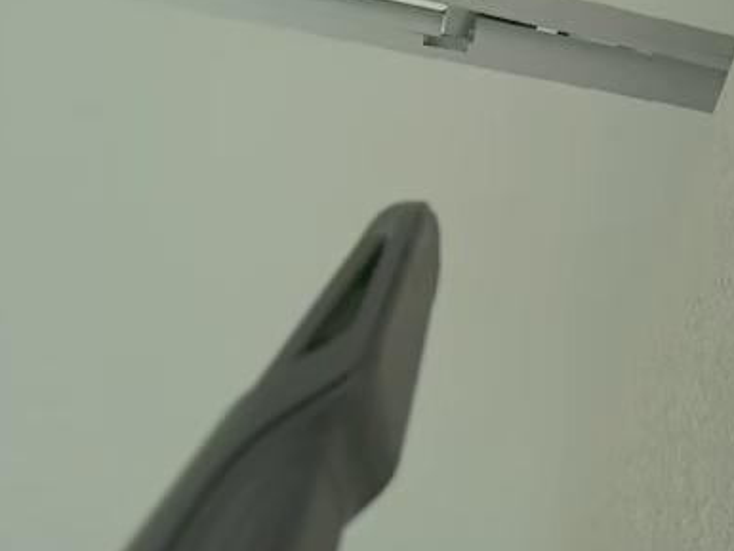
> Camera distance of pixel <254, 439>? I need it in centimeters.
8.5 centimeters
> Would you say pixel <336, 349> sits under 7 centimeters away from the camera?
no
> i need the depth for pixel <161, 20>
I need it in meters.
0.767 meters
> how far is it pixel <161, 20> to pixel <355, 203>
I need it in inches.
8.6 inches
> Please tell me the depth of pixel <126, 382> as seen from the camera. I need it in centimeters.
99.0 centimeters
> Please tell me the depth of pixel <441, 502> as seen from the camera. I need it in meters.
1.065 meters
